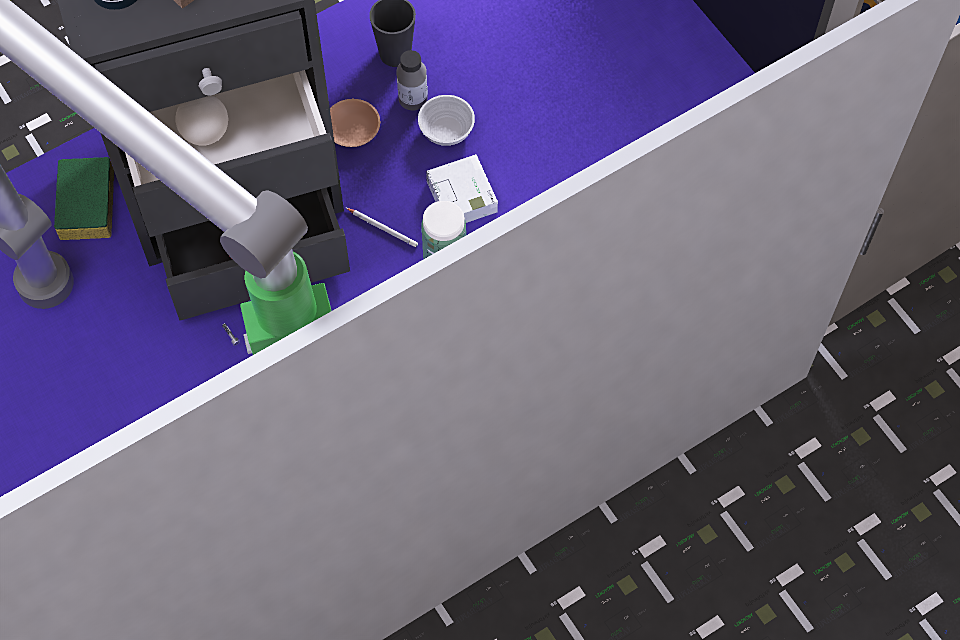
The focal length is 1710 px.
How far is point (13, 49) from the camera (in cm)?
168.2
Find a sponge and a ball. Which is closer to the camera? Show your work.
Sponge: at (84, 198), depth ≈ 243.5 cm
Ball: at (202, 120), depth ≈ 215.6 cm
Comparison: 215.6 < 243.5
Answer: ball
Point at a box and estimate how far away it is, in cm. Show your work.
Location: (464, 187)
Edge pixels: (452, 162), (471, 220)
Size in the image = √((471 - 452)² + (220 - 162)²) = 61 px
Actual size ≈ 9.2 cm
Distance from the camera = focal length · actual size / size in the image = 1710 · 9.2 / 61 = 257.9 cm
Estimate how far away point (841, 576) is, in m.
2.88
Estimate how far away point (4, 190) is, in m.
2.17
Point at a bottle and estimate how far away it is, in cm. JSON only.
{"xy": [412, 81], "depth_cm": 247.9}
